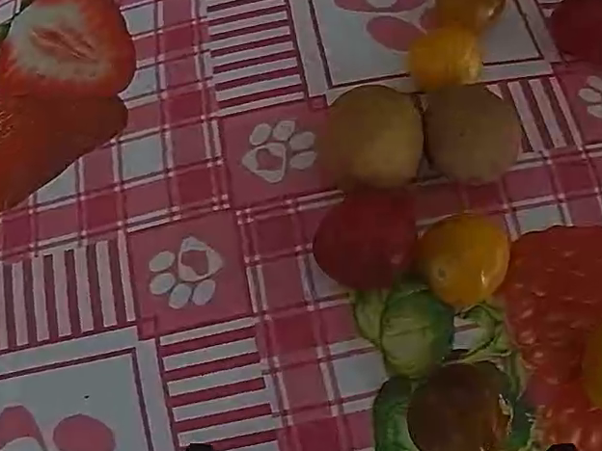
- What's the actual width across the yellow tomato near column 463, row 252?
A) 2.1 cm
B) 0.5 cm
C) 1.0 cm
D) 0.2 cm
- A
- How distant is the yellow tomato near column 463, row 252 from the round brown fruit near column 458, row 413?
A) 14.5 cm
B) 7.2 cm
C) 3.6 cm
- C
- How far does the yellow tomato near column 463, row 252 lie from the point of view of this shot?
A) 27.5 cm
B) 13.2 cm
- B
